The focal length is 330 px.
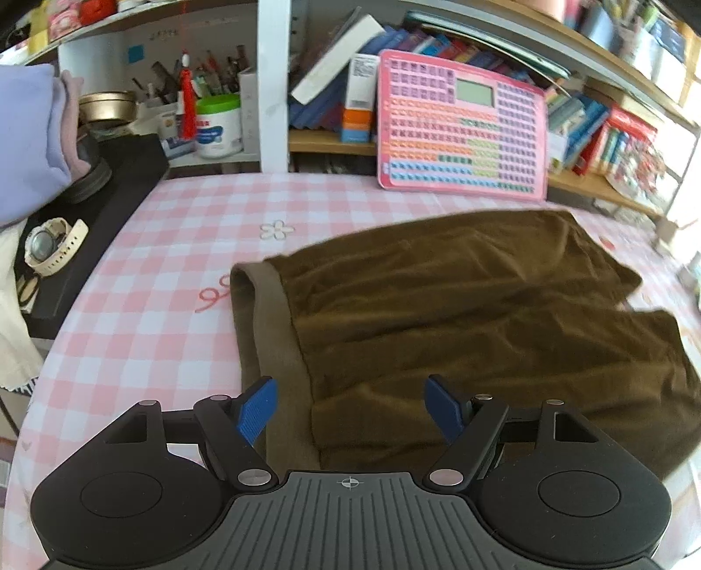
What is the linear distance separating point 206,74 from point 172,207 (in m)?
0.32

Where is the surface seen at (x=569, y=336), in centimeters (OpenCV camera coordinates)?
(20.1, 3.0, 25.4)

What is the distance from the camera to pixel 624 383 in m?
0.23

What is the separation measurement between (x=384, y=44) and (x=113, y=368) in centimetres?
54.3

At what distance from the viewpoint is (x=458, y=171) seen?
0.44m

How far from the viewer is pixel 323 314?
25.8 cm

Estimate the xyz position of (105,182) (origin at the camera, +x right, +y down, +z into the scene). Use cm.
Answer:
(-32.0, -15.8, 31.8)

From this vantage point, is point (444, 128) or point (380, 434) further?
point (444, 128)

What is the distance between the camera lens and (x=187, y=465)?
0.195ft

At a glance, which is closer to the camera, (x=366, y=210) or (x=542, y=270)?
(x=542, y=270)

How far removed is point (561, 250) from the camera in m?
0.36

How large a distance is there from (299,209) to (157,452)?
360 mm

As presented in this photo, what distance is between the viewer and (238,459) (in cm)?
6.5

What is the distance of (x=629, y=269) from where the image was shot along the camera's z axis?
36.4cm

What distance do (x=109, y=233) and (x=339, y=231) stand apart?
28.2 cm

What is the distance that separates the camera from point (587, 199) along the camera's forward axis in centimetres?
55.1

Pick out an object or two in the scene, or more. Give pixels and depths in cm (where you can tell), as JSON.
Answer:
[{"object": "pink checked tablecloth", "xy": [166, 262], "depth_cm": 30.7}, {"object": "pink keyboard toy", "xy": [460, 126], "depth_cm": 41.9}, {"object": "watch", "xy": [47, 244]}, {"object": "lighter waistband", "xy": [274, 333], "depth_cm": 23.8}]

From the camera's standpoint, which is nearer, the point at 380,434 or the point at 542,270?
the point at 380,434
